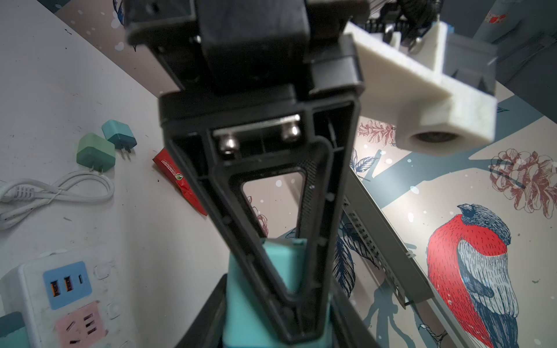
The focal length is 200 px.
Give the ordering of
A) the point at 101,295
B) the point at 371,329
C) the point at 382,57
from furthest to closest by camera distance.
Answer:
the point at 371,329, the point at 101,295, the point at 382,57

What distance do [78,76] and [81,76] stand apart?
0.43 inches

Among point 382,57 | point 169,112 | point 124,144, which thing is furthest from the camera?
point 124,144

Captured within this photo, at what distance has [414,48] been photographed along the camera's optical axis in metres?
0.098

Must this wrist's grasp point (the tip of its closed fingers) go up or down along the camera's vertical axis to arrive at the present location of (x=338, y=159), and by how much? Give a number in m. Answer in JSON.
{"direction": "up", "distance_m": 0.054}

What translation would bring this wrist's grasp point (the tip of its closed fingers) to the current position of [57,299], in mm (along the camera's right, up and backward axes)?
(-203, -61, -86)

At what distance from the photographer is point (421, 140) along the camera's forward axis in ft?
0.340

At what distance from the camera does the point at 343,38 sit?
2.37 inches

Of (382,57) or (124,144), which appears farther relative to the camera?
(124,144)

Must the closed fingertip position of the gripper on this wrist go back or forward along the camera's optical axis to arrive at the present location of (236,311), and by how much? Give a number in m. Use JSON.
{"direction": "back", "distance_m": 0.024}

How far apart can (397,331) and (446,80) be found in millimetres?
610

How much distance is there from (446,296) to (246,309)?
632mm

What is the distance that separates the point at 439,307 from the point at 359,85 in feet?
1.945

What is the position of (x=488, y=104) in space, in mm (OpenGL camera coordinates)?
(94, 28, -87)

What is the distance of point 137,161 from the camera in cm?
40.7

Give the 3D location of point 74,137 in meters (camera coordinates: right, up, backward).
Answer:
(-0.321, 0.050, -0.309)

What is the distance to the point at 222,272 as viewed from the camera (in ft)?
1.582

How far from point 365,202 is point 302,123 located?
424mm

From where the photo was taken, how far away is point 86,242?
25.3 cm

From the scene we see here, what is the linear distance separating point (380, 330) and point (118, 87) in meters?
0.854

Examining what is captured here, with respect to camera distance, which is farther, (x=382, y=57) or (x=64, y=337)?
(x=64, y=337)

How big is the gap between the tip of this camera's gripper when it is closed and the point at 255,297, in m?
0.025

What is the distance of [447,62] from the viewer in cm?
8.8

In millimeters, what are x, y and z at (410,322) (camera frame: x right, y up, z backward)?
(326, -350, -479)

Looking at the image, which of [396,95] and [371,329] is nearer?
[396,95]

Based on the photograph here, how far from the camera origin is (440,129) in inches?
3.46

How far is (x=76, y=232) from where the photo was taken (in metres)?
0.247
